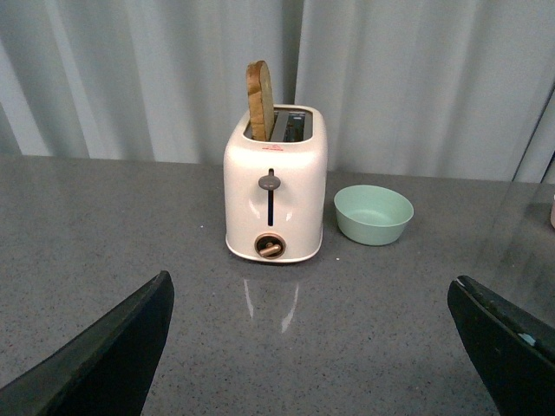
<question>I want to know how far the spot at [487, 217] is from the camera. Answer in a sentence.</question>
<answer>The spot at [487, 217] sits about 23.6 inches away.</answer>
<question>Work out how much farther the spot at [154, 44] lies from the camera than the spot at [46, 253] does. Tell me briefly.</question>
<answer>Close to 4.8 inches.</answer>
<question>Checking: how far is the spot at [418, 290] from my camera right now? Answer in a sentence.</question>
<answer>I'd say 17.2 inches.</answer>
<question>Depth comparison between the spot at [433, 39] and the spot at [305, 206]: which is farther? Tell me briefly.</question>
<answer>Probably the spot at [433, 39].</answer>
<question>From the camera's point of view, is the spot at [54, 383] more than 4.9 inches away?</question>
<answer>No.</answer>
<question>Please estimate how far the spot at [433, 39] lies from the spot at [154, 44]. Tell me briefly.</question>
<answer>Somewhere around 19.2 inches.</answer>
